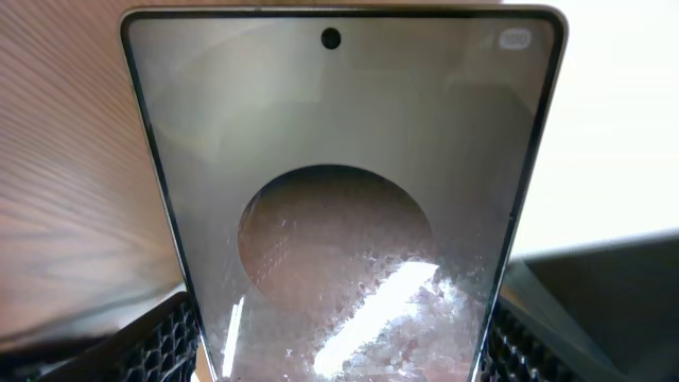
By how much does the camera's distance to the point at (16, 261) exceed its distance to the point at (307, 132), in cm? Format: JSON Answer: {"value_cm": 20.0}
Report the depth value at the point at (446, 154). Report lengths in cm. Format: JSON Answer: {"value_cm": 7.1}
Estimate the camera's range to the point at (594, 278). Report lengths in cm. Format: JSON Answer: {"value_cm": 75.7}
